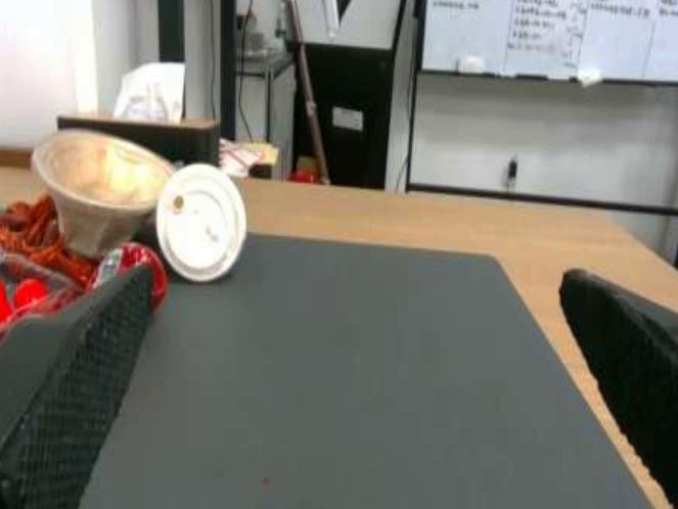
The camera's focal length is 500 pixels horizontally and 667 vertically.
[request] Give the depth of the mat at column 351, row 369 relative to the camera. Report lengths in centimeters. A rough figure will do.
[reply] About 39 centimeters from the camera.
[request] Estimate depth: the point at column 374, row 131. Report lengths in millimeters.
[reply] 2721 millimeters or so.
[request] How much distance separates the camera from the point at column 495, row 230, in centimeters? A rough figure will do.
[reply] The camera is 70 centimeters from the point at column 495, row 230.
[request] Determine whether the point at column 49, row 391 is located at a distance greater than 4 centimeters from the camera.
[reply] yes
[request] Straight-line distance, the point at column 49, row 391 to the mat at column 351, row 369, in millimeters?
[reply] About 328 millimeters.
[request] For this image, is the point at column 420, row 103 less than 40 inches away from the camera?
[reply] no
